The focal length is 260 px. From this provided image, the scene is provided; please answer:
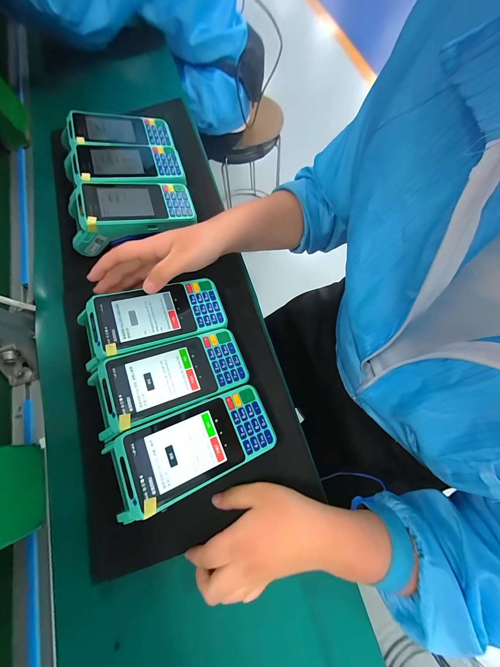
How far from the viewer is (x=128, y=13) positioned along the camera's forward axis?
1.704ft

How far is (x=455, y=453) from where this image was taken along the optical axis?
21.1cm

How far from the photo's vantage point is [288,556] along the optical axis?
220mm

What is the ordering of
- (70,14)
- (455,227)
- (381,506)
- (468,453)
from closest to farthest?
(455,227) → (468,453) → (381,506) → (70,14)

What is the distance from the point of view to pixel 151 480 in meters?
0.231

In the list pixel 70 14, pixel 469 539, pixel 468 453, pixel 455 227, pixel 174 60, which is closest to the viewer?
pixel 455 227

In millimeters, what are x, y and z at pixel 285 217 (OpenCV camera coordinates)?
(45, -150, 331)

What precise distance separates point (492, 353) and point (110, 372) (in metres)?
0.306

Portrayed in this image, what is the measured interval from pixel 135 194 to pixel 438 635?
0.560m

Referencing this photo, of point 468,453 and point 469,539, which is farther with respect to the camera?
point 469,539

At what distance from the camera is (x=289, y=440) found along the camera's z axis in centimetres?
28.8

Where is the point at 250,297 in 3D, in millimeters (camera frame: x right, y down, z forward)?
(0, -52, 368)

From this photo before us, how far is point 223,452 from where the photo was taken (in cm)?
25.5

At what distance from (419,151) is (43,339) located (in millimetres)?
469

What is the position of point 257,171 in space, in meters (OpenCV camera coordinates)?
(0.039, -0.863, 1.358)

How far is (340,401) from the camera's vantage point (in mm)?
463

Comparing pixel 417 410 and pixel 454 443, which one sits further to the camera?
pixel 417 410

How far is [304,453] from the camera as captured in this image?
28.0 centimetres

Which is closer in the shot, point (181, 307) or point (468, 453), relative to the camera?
point (468, 453)

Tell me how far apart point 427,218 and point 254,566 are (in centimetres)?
32.4

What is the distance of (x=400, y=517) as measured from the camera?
24.5 centimetres

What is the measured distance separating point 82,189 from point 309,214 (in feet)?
1.006

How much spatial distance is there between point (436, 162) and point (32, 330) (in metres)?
0.473
